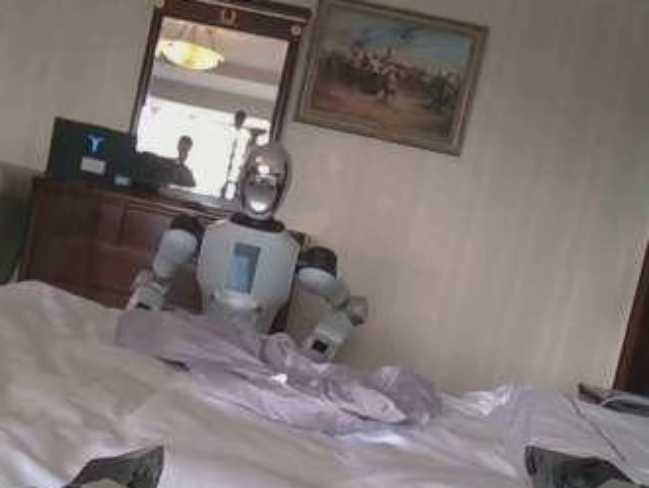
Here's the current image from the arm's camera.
How broad is the gilt-framed painting at 390,73, in metres? Tell me briefly. -> Something like 0.78 m.
What's the depth of the gilt-framed painting at 390,73 in this frame, in metres? Tell me briefly. -> Approximately 3.62 m.
